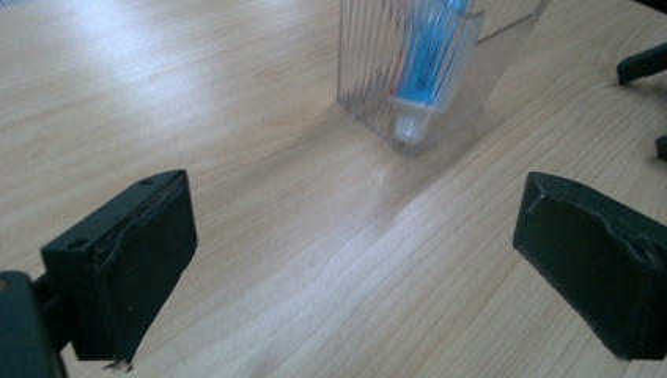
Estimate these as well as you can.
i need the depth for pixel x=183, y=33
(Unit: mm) It's 311 millimetres away.
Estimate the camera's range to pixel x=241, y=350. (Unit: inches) I'd estimate 6.4 inches.
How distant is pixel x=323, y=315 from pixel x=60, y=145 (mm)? Roughly 206 millimetres in a straight line.
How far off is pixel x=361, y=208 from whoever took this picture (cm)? It's roughly 21.6 centimetres from the lens.
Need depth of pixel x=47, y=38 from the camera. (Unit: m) Somewhere near 0.290 metres.
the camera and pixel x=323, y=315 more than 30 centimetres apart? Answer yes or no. No.
